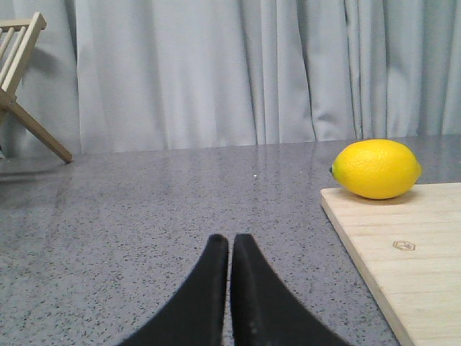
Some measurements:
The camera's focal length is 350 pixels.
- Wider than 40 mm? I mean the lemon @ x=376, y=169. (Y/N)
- Y
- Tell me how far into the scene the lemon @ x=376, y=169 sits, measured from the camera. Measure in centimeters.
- Close to 36 cm.
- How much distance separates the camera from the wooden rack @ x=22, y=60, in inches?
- About 23 in from the camera.
